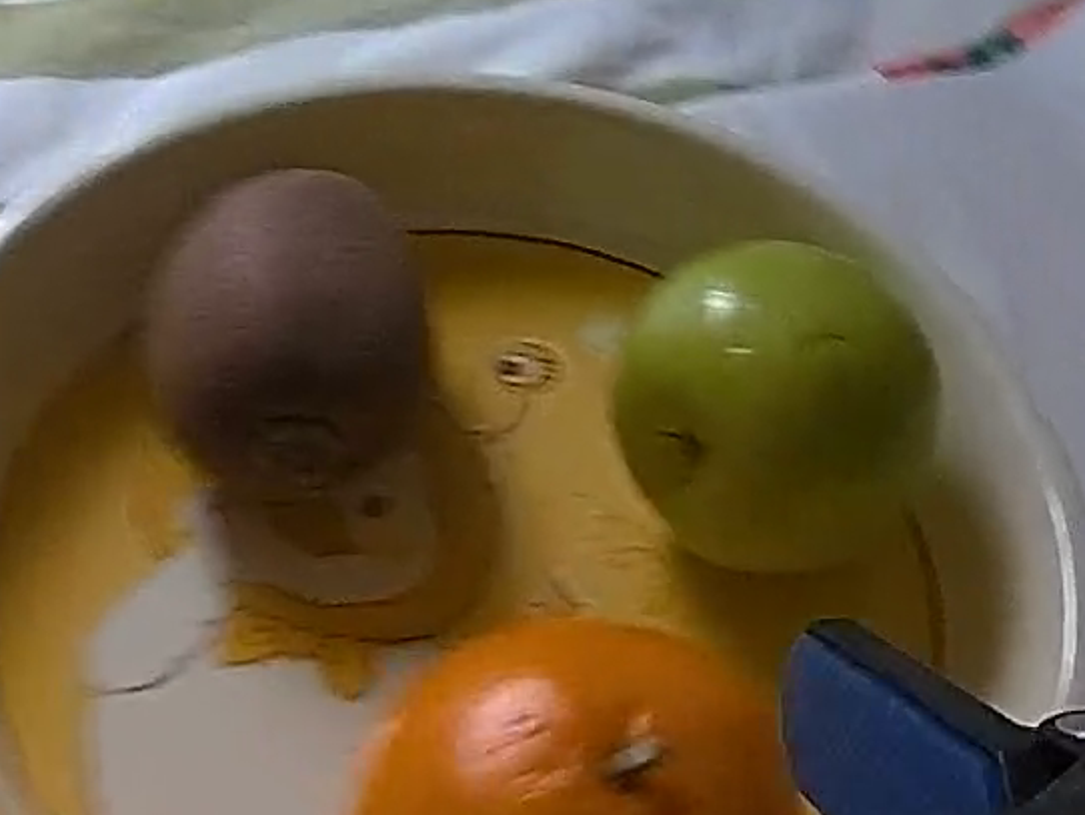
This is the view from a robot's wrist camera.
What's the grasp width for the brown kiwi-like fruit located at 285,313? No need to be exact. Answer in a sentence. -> The width across the brown kiwi-like fruit located at 285,313 works out to 49 millimetres.
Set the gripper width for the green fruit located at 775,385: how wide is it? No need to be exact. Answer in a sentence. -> In reality, the green fruit located at 775,385 is 53 millimetres wide.
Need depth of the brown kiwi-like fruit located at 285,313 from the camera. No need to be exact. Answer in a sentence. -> Looking through the camera, the brown kiwi-like fruit located at 285,313 is about 246 millimetres away.
